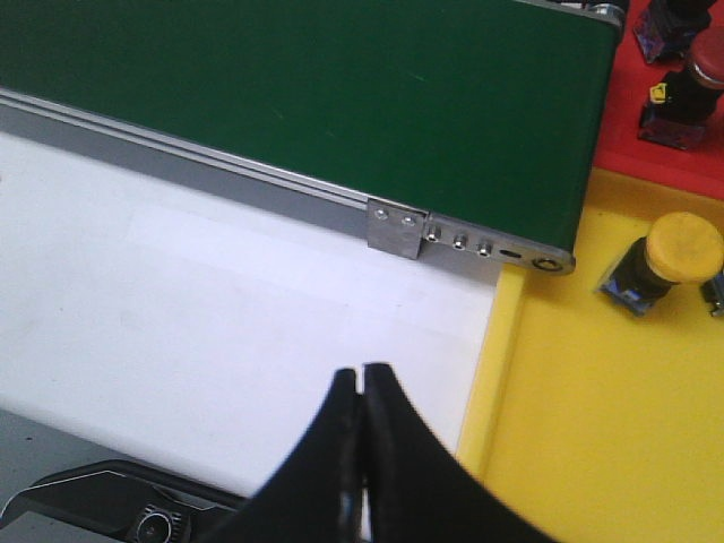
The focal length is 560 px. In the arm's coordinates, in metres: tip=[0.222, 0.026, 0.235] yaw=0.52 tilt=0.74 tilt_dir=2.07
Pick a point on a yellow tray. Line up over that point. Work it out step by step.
Yellow tray: at (594, 427)
Going straight down, the gripper lands at: (367, 457)
Gap right in the picture ≈ 0.132 m
Gap up in the picture ≈ 0.015 m
Picture right, in the arm's axes = (cos(yaw), sin(yaw)) = (cos(0.52), sin(0.52)) = (0.868, 0.497)
Picture up, in the arm's axes = (-sin(yaw), cos(yaw)) = (-0.497, 0.868)
Move = gap right · picture right + gap up · picture up = 0.132 · (0.868, 0.497) + 0.015 · (-0.497, 0.868) = (0.107, 0.079) m
Target = tip + move = (0.222, 0.026) + (0.107, 0.079) = (0.329, 0.105) m
Length of the move = √(0.107² + 0.079²) = 0.133 m
Lined up before the move (within 0.02 m)? 0.133 ≥ 0.02, so no
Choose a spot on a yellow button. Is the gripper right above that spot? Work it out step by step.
Yellow button: at (684, 246)
Going straight down, the gripper lands at: (367, 457)
Gap right in the picture ≈ 0.161 m
Gap up in the picture ≈ 0.094 m
Picture right, in the arm's axes = (cos(yaw), sin(yaw)) = (cos(0.52), sin(0.52)) = (0.868, 0.497)
Picture up, in the arm's axes = (-sin(yaw), cos(yaw)) = (-0.497, 0.868)
Move = gap right · picture right + gap up · picture up = 0.161 · (0.868, 0.497) + 0.094 · (-0.497, 0.868) = (0.093, 0.162) m
Target = tip + move = (0.222, 0.026) + (0.093, 0.162) = (0.315, 0.188) m
Length of the move = √(0.093² + 0.162²) = 0.187 m
Lined up (within 0.02 m)? 0.187 ≥ 0.02, so no
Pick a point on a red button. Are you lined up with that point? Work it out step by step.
Red button: at (707, 45)
Going straight down, the gripper lands at: (367, 457)
Gap right in the picture ≈ 0.200 m
Gap up in the picture ≈ 0.215 m
Picture right, in the arm's axes = (cos(yaw), sin(yaw)) = (cos(0.52), sin(0.52)) = (0.868, 0.497)
Picture up, in the arm's axes = (-sin(yaw), cos(yaw)) = (-0.497, 0.868)
Move = gap right · picture right + gap up · picture up = 0.200 · (0.868, 0.497) + 0.215 · (-0.497, 0.868) = (0.067, 0.286) m
Target = tip + move = (0.222, 0.026) + (0.067, 0.286) = (0.289, 0.312) m
Length of the move = √(0.067² + 0.286²) = 0.294 m
Lined up (within 0.02 m)? 0.294 ≥ 0.02, so no
